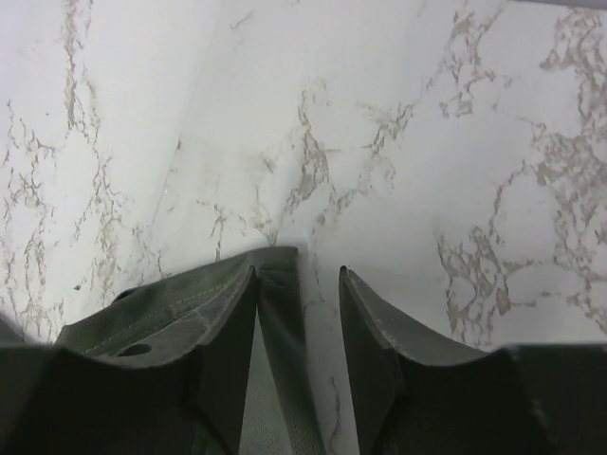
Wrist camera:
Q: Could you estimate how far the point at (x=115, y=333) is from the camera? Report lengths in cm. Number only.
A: 18.1
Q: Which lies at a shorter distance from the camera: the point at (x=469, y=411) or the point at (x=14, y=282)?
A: point at (x=469, y=411)
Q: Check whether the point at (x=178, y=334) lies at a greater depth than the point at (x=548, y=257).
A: No
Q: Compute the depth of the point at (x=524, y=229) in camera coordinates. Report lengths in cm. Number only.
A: 13.5
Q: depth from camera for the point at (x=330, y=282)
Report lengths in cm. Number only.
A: 15.6
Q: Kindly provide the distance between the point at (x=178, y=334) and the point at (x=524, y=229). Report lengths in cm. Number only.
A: 12.3
